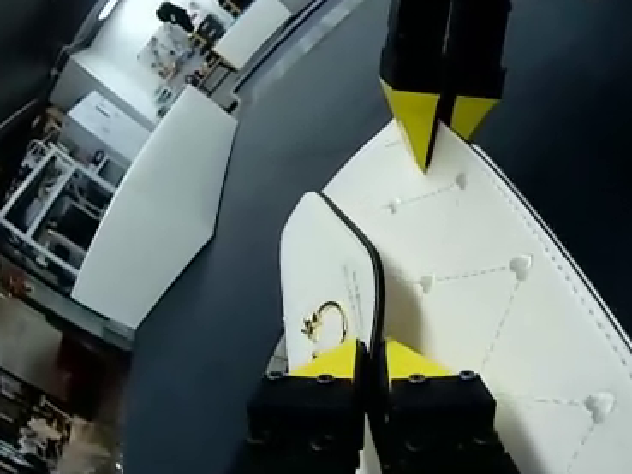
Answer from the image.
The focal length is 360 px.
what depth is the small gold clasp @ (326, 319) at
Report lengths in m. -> 0.153 m, roughly.
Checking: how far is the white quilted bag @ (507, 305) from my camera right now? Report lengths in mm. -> Looks like 98 mm.
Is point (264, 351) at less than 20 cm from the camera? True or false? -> false
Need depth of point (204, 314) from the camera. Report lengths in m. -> Approximately 0.404 m.
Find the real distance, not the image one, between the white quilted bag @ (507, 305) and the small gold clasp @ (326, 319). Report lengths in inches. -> It's about 3.1 in.
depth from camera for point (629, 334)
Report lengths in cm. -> It's roughly 9.9 cm from the lens.
